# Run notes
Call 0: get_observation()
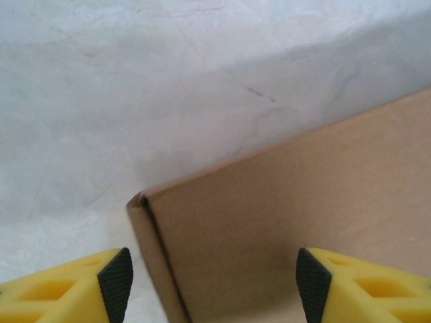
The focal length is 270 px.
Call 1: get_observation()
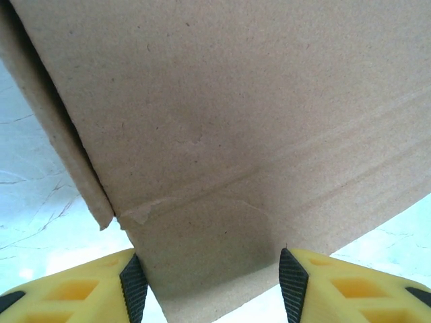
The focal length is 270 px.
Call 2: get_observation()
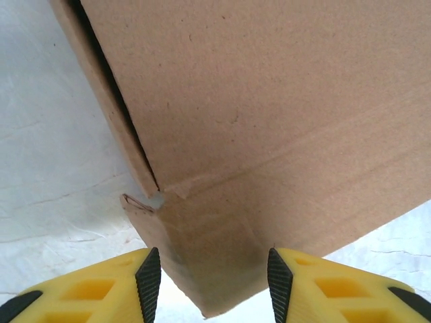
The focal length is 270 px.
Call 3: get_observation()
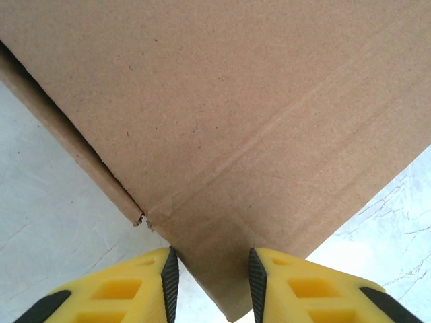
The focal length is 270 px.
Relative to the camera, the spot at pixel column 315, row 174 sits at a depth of 3.8 inches.
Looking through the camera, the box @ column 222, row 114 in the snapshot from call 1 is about 3.3 inches away.
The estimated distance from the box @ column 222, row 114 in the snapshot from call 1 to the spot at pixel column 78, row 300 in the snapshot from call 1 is 2.4 inches.
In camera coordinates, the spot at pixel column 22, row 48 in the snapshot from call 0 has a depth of 5.2 inches.
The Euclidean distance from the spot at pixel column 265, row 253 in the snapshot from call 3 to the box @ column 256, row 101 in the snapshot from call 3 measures 2.0 inches.
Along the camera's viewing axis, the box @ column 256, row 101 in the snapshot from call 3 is 3.6 inches out.
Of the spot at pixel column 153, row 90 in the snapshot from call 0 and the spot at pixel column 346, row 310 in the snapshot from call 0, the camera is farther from the spot at pixel column 153, row 90 in the snapshot from call 0.
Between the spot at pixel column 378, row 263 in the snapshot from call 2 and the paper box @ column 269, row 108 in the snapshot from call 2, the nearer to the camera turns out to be the paper box @ column 269, row 108 in the snapshot from call 2.
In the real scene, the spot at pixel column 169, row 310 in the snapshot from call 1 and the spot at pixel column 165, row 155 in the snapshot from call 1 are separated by 2.2 inches, point to point.
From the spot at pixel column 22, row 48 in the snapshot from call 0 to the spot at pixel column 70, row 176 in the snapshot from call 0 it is 2.7 inches.
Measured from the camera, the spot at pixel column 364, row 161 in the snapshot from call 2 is 4.3 inches away.
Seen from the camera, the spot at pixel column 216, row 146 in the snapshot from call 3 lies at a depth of 3.6 inches.
